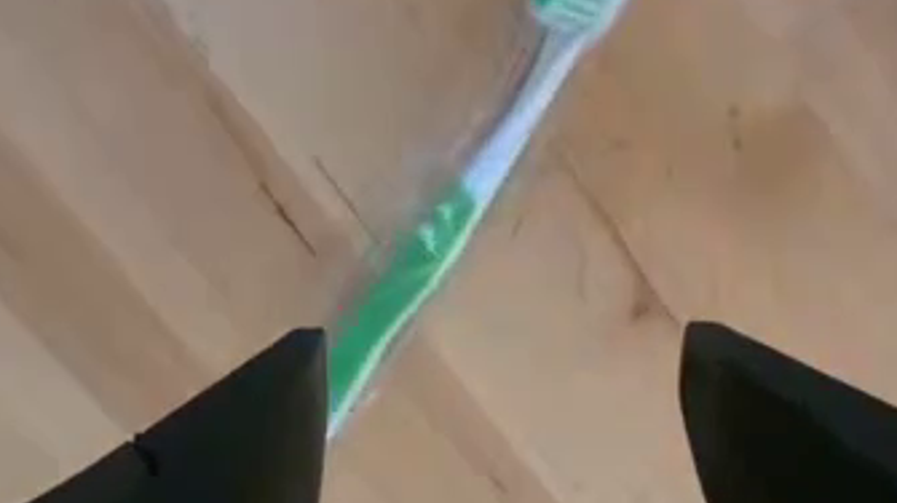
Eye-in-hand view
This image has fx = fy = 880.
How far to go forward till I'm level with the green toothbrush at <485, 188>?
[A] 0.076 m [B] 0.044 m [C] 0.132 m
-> A
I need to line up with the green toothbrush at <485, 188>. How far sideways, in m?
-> 0.001 m left
